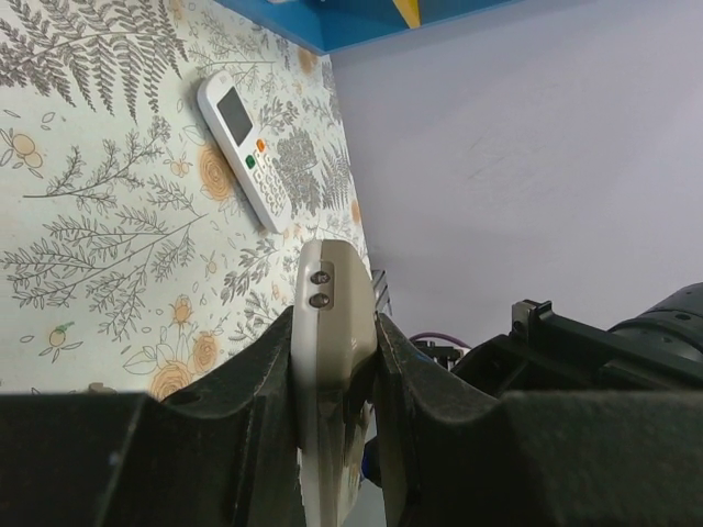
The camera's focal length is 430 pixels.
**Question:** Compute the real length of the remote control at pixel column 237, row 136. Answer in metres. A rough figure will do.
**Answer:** Around 0.14 m

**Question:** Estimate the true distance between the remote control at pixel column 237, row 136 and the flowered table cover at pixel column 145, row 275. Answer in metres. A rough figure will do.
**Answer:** Around 0.14 m

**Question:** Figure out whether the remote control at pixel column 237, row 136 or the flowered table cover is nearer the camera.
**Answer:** The flowered table cover

